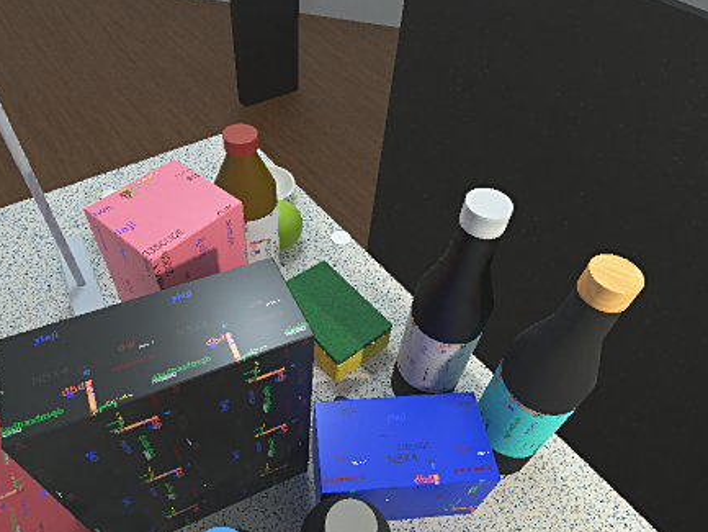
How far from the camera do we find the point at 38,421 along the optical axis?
23.3 cm

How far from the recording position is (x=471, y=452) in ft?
1.226

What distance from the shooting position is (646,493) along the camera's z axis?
856 mm

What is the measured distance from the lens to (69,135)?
208.7cm

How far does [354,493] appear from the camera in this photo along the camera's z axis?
1.147ft

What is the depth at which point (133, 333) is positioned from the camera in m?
0.271

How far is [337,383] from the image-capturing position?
49.1cm

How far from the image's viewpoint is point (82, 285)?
526 mm

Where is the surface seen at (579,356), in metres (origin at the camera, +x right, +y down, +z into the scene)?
(0.141, 0.058, 0.327)

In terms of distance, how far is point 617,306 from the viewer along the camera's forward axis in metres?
0.294

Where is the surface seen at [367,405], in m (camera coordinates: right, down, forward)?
(0.009, 0.108, 0.392)

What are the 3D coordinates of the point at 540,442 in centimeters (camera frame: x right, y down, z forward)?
(14.3, 13.8, 39.8)

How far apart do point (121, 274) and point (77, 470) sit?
14.2cm
